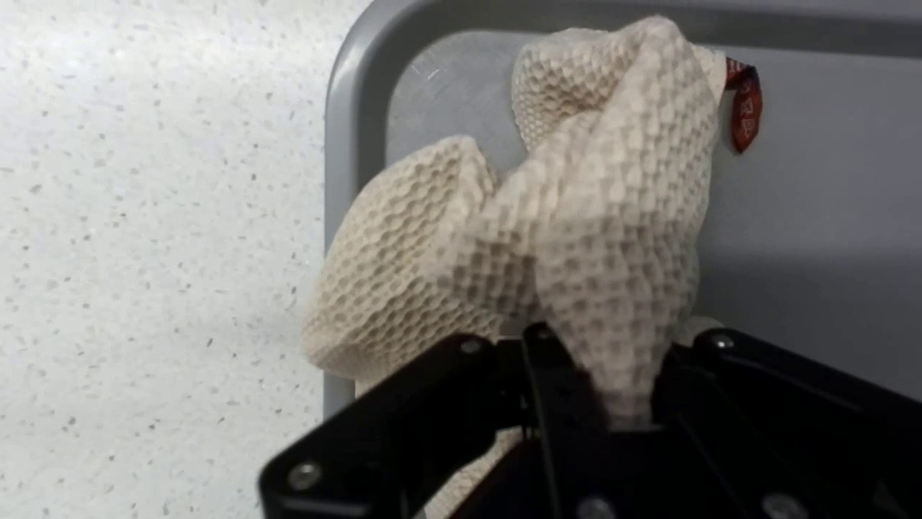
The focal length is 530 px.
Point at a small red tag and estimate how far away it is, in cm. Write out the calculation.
Position in the image: (747, 107)
Opposite edges: (740, 62), (749, 144)
Apparent size = √((749 − 740)² + (144 − 62)²) = 82 px
True size ≈ 3.2 cm
Distance from the camera = focal length × true size / apparent size = 530 × 3.2 / 82 = 20.7 cm
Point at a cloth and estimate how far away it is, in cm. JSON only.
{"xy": [627, 172], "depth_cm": 12.3}
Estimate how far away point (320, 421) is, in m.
0.220
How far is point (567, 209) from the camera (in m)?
0.124
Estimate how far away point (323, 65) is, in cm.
20.1
